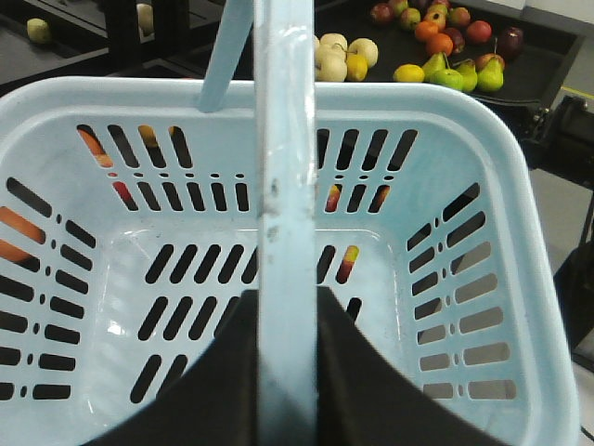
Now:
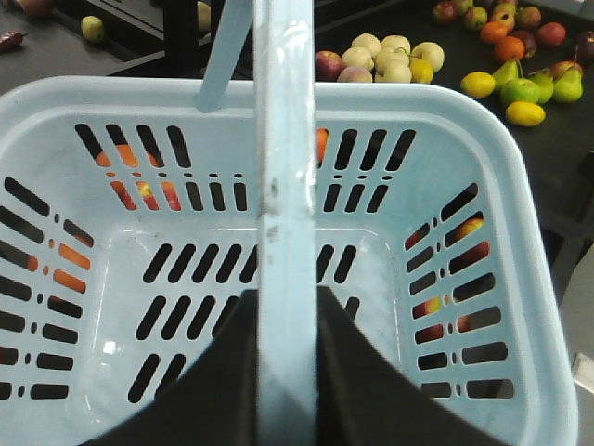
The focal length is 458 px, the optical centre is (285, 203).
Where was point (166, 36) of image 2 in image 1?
[109, 34]
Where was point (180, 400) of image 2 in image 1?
on the gripper
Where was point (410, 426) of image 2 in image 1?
on the gripper
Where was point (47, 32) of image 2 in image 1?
out of view
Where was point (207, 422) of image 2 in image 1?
on the gripper
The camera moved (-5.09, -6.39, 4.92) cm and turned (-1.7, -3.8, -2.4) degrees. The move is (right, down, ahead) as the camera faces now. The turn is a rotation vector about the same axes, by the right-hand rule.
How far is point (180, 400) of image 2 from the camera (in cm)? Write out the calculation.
In image 1: it moves with the camera, so can't triangulate
Depth by eye ≈ 7.3 cm
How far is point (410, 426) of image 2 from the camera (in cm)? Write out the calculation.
In image 1: it moves with the camera, so can't triangulate
Depth by eye ≈ 6.5 cm
